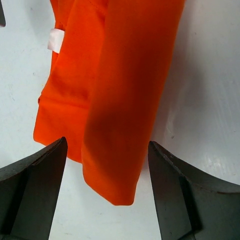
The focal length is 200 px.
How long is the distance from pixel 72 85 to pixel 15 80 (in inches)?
5.36

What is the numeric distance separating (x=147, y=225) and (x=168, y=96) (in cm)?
15.2

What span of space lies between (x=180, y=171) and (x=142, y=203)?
0.16 metres

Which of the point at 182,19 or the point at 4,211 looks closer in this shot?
the point at 4,211

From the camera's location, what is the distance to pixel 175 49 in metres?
0.18

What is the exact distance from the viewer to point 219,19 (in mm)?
157

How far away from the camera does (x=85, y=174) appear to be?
175 mm

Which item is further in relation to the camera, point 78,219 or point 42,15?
point 78,219

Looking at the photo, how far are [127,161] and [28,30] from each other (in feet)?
0.74

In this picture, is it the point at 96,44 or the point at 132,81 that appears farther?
the point at 96,44

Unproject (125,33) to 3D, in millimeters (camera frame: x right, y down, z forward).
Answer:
(4, -64, 143)

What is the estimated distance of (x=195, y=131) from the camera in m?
0.18

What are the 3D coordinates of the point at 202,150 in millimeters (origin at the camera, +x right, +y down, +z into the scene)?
(76, 28, 182)

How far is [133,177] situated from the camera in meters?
0.17

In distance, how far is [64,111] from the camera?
223 millimetres

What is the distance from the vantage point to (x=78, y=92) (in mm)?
215

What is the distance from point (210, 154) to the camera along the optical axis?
0.587 feet
